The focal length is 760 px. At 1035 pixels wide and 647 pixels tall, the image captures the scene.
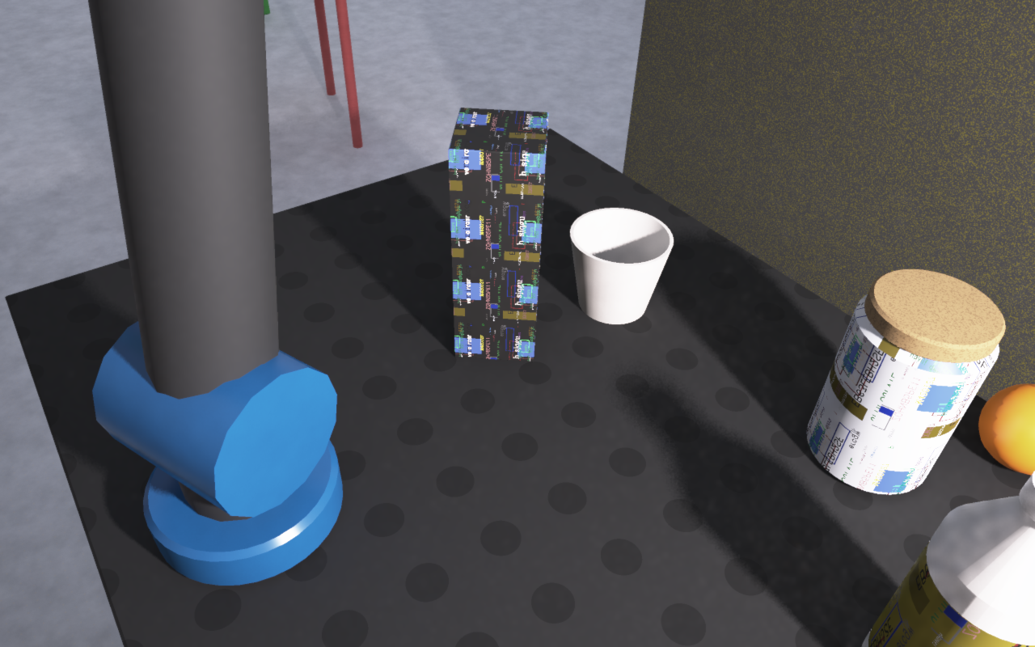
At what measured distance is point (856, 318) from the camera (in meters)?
0.506

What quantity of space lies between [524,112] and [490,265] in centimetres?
11.8

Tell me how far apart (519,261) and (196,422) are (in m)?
0.264

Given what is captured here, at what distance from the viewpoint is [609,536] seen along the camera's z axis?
0.517 m

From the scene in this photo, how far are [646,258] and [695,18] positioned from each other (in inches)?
15.43

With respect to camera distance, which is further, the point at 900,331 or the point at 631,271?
the point at 631,271

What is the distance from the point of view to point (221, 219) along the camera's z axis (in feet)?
1.200

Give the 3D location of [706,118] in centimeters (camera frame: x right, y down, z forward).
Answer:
(24.0, -26.1, 96.6)

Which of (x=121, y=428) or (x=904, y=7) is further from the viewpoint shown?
(x=904, y=7)

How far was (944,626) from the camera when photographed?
14.82 inches

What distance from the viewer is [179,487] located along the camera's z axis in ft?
1.626

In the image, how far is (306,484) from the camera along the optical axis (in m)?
0.500

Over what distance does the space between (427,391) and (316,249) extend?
0.234 m

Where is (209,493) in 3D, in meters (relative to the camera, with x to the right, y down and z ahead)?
(-0.167, 0.092, 0.412)

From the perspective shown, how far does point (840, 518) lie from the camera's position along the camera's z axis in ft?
1.750

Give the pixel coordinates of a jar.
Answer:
(903, 378)

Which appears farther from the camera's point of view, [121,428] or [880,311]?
[880,311]

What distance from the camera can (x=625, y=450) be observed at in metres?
0.576
